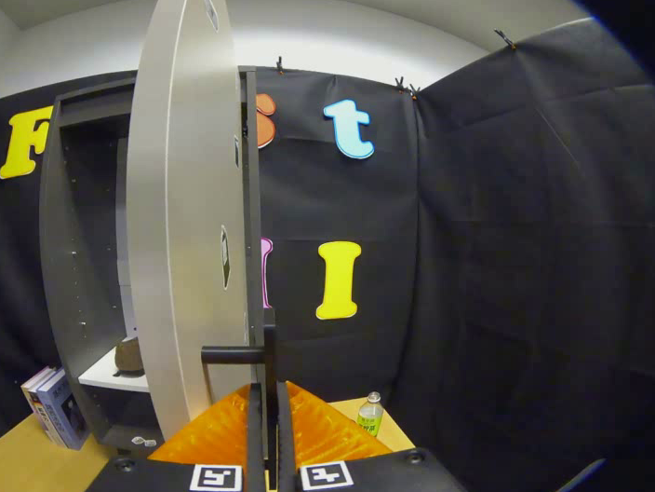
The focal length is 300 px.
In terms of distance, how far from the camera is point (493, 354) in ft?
2.707

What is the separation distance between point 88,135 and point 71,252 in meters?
0.298

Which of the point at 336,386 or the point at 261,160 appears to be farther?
the point at 336,386

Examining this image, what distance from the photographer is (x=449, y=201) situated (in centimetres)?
106.7

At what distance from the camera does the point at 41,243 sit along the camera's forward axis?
337 mm

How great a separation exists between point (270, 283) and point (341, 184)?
0.480 meters

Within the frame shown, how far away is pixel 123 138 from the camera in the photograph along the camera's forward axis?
2.022 feet

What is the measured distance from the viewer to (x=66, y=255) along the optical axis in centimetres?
40.5

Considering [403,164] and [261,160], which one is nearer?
[261,160]

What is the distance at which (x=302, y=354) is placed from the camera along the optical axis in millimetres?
1071

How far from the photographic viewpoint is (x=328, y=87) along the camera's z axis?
1.065 metres

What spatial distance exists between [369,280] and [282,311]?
1.161 feet

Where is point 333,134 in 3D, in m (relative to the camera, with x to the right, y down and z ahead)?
(0.038, -0.473, 1.072)

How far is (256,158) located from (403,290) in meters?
0.943

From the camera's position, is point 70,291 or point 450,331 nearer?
point 70,291

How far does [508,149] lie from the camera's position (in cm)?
78.2

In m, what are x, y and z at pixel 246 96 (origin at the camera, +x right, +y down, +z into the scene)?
(-0.116, -0.274, 0.419)

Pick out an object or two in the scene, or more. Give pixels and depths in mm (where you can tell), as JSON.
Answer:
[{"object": "white shelf", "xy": [107, 370], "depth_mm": 437}, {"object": "box", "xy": [59, 406], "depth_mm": 394}, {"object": "wooden desk", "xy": [34, 471]}, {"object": "shoe cabinet door", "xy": [183, 216]}, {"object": "green label", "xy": [371, 426]}]
